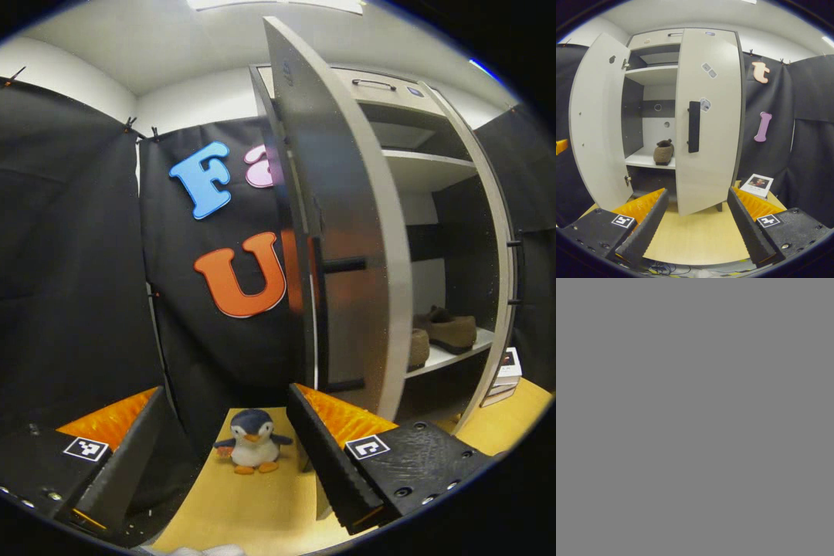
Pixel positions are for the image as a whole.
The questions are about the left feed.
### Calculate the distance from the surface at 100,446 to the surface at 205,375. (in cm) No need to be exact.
103

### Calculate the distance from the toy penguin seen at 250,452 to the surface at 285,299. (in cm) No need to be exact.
63

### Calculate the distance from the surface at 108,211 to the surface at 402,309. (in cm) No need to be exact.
89

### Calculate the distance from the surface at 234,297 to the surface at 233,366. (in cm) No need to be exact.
34

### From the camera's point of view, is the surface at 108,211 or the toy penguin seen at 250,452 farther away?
surface at 108,211

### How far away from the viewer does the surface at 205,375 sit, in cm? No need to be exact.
97

